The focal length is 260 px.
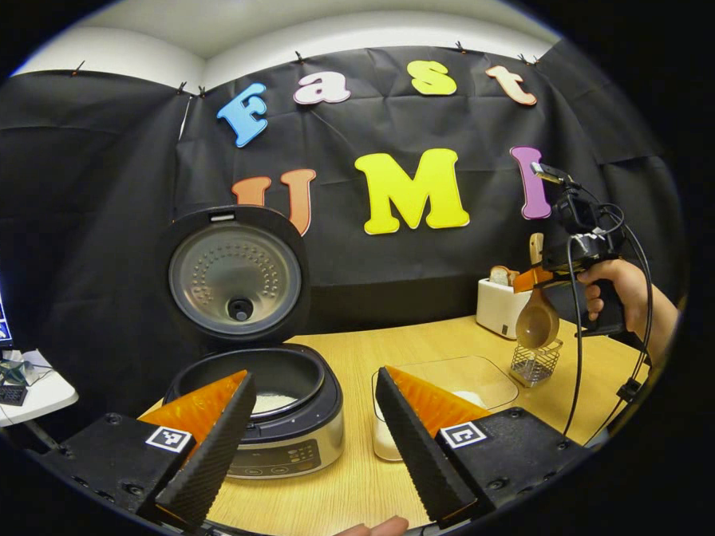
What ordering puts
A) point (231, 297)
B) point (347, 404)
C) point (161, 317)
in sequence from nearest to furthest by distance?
point (231, 297), point (347, 404), point (161, 317)

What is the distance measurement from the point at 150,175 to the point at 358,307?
0.96 meters

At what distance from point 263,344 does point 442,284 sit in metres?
0.60

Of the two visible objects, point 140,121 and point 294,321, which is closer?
point 294,321

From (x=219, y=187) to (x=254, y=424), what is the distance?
89.6 centimetres

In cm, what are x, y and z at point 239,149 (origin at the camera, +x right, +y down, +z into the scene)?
(-42.6, -51.5, 78.4)

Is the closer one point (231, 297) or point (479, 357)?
point (231, 297)

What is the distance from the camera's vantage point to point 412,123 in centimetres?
71.0

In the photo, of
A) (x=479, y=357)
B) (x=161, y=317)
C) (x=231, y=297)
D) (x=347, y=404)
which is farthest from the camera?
(x=161, y=317)

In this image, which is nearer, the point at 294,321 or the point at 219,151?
the point at 294,321

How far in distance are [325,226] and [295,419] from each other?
66.8 centimetres

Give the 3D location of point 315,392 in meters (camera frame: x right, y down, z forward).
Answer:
(-0.039, 0.147, 0.231)

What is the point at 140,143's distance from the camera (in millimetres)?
589

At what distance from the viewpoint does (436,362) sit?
532 millimetres

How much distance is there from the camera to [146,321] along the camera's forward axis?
633 mm

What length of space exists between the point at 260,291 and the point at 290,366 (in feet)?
0.43

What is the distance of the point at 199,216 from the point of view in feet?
0.83

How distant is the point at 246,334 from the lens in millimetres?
337

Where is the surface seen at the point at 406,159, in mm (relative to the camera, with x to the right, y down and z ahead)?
(167, -389, 730)

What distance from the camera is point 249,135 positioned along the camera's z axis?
774 mm

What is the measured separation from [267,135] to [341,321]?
80.4 cm

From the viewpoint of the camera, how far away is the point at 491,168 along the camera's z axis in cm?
69.4

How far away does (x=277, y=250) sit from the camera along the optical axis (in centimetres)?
32.0
